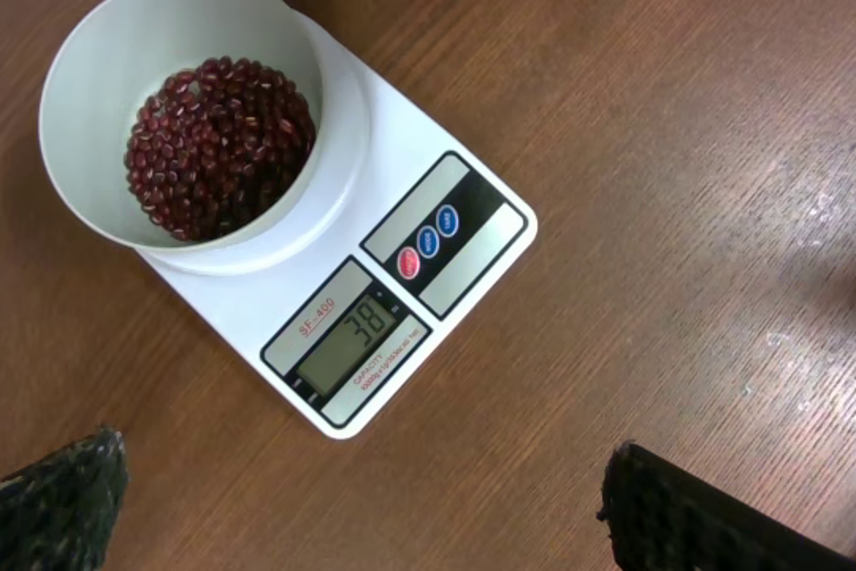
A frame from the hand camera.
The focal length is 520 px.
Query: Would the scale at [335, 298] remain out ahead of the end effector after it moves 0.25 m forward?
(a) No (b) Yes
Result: a
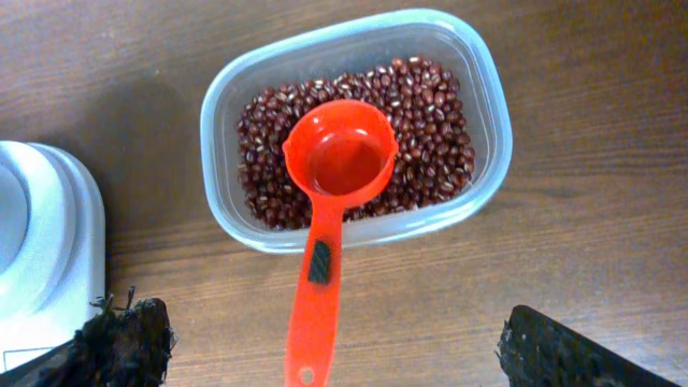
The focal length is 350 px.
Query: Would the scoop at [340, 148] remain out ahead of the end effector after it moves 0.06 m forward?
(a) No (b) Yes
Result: b
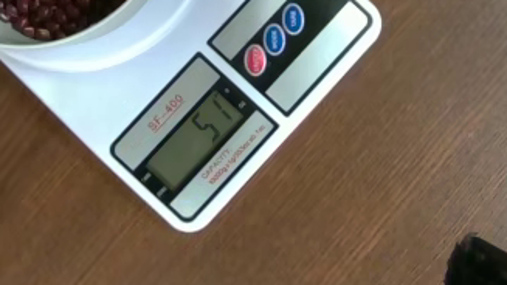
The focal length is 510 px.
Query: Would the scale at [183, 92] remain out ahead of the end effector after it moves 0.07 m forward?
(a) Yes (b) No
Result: a
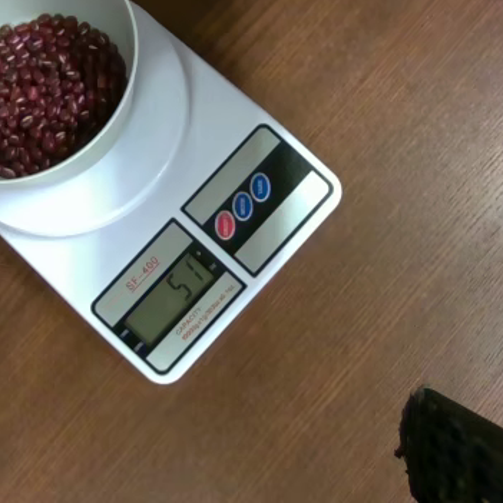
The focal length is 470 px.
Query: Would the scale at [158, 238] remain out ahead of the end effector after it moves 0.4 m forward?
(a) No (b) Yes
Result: a
